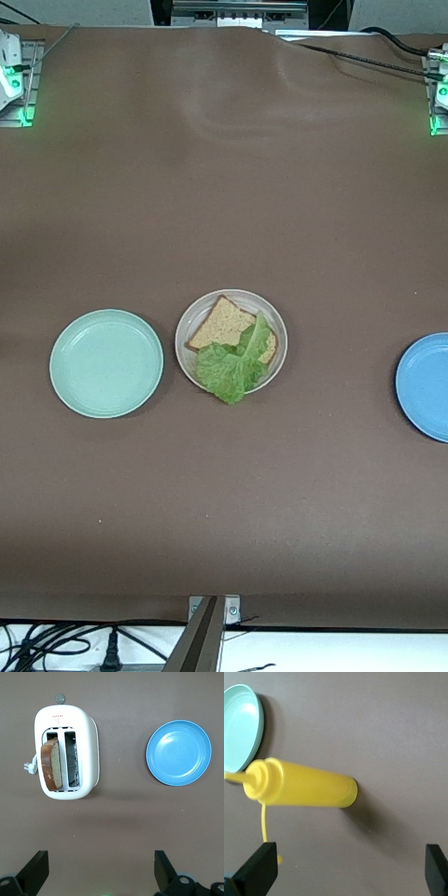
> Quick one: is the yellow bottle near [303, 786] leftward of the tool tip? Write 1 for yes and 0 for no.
1
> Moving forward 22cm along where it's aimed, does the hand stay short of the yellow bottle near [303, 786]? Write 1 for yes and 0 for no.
0
